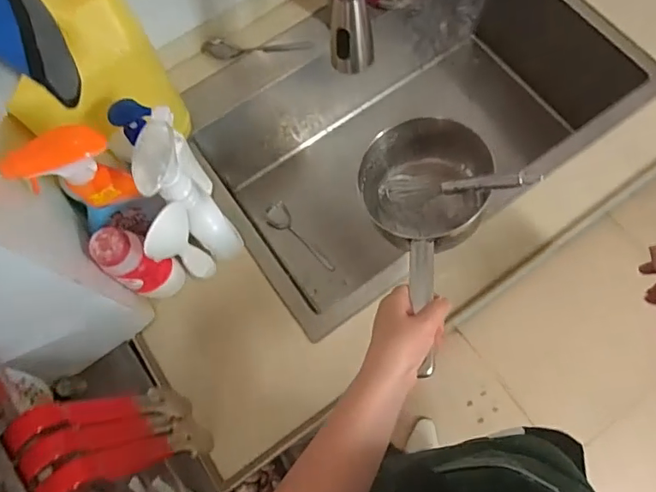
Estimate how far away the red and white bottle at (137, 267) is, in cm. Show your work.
Opposite edges: (91, 236), (179, 290)
True size ≈ 12.9 cm
Apparent size = √((179 - 91)² + (290 - 236)²) = 103 px
Focal length ≈ 500 px
Distance = focal length × true size / apparent size = 500 × 12.9 / 103 = 62.6 cm
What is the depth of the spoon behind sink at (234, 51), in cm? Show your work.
Opposite edges: (202, 44), (310, 48)
True size ≈ 18.1 cm
Apparent size = √((310 - 202)² + (48 - 44)²) = 108 px
Distance = focal length × true size / apparent size = 500 × 18.1 / 108 = 83.8 cm
